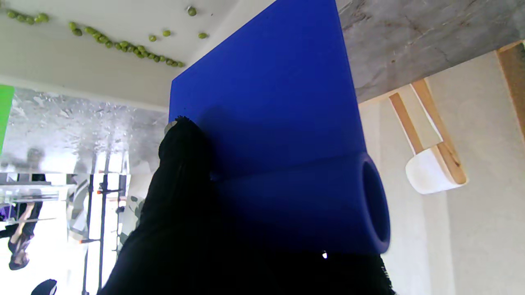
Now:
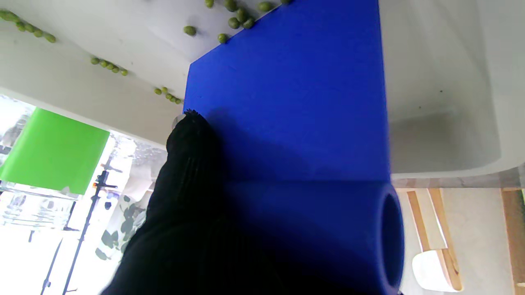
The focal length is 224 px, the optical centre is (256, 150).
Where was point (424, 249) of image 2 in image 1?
[416, 151]
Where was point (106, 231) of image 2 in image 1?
[122, 233]
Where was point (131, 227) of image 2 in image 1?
hidden
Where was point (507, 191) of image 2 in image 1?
[504, 51]
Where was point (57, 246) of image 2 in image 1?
[84, 258]
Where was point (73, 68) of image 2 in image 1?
out of view
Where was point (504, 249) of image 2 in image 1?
[511, 118]
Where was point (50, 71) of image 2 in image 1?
out of view
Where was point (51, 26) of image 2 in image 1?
out of view
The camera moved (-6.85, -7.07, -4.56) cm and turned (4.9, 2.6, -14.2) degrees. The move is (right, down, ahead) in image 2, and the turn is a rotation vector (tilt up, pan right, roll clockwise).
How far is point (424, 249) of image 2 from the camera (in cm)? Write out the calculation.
Match in image 1: (416, 151)
Lens distortion: small
Corrected for the turn = (416, 151) rotated by (-4.9, -2.6, 14.2) degrees = (396, 207)
Disparity in y = 207 - 249 = -42 px
Pixels from centre = 207 - 150 = 57 px
Depth = (focal length × move down - pixels from centre × move ahead) / disparity = (224 × (-7.07) - 57 × (-4.56)) / (-42) = (-1583.68 - (-259.92)) / (-42) = -1323.76 / (-42) = 31.5 cm
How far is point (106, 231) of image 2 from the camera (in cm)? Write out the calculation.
Match in image 1: (122, 233)
Lens distortion: small
Corrected for the turn = (122, 233) rotated by (-4.9, -2.6, 14.2) degrees = (84, 219)
Disparity in x = 84 - 106 = -22 px
Pixels from centre = 84 - 256 = -172 px
Depth = (focal length × move right - pixels from centre × move ahead) / disparity = (224 × (-6.85) - (-172) × (-4.56)) / (-22) = (-1534.4 - 784.32) / (-22) = -2318.72 / (-22) = 105.4 cm
